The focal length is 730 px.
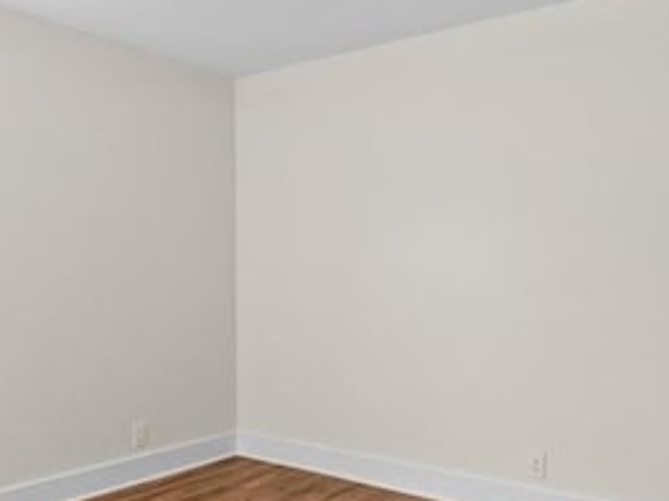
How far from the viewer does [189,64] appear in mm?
4634

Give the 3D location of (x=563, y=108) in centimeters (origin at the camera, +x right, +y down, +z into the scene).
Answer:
(110, -70, 382)

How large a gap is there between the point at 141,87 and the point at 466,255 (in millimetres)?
2125

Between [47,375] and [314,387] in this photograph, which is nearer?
[47,375]

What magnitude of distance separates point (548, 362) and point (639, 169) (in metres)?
1.02

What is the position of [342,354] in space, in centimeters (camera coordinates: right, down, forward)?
(2, 64, 453)

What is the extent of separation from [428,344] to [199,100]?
2.12 metres

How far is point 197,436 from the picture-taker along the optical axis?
460 cm

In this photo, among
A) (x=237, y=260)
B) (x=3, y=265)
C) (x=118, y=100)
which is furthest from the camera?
(x=237, y=260)

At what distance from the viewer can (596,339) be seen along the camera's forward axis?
3716 mm

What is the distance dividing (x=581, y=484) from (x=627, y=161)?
5.14 feet

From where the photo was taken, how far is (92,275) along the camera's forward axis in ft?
13.0

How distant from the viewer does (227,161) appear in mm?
4940

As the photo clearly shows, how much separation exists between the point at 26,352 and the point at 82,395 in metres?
0.43

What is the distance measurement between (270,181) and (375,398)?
1.56 metres

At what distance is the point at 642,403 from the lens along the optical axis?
3589 mm

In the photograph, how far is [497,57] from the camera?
4.02m

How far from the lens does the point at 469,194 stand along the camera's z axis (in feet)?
13.5

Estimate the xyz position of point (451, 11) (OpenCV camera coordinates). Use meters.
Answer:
(0.57, -1.22, 3.89)

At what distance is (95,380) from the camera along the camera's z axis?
3944 mm

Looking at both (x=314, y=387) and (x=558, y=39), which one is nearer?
(x=558, y=39)

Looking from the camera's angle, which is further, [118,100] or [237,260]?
[237,260]

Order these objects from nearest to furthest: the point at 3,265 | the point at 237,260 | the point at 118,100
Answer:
the point at 3,265 < the point at 118,100 < the point at 237,260
